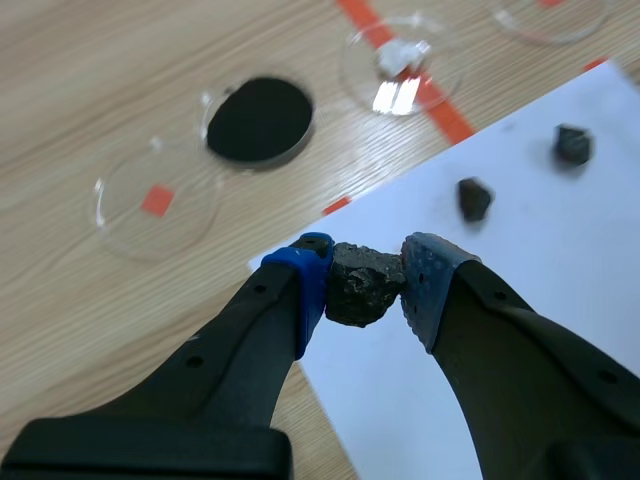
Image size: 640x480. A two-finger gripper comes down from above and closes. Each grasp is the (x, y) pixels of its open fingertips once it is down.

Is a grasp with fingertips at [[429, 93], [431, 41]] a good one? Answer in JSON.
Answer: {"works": false, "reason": "slips"}

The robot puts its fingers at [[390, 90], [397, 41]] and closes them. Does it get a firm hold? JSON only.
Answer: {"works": true}

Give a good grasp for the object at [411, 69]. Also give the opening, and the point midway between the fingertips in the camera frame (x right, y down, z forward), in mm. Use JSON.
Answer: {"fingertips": [[399, 91], [403, 40]], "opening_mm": 47, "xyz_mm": [57, -132, 285]}

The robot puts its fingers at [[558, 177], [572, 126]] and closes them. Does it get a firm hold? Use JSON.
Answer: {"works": true}

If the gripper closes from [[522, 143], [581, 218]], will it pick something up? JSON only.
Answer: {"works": false, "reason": "misses"}

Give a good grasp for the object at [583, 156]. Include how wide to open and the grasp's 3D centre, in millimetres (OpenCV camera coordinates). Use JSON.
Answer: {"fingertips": [[553, 193], [578, 112]], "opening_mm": 65, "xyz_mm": [157, -62, 253]}

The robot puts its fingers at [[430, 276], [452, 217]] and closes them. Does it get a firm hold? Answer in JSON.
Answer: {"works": false, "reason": "misses"}

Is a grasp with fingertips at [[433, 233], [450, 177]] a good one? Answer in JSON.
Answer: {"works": false, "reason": "slips"}

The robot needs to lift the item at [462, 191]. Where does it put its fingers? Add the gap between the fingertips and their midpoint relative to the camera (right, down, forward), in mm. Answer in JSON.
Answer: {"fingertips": [[440, 209], [501, 196]], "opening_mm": 39, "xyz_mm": [93, -28, 247]}

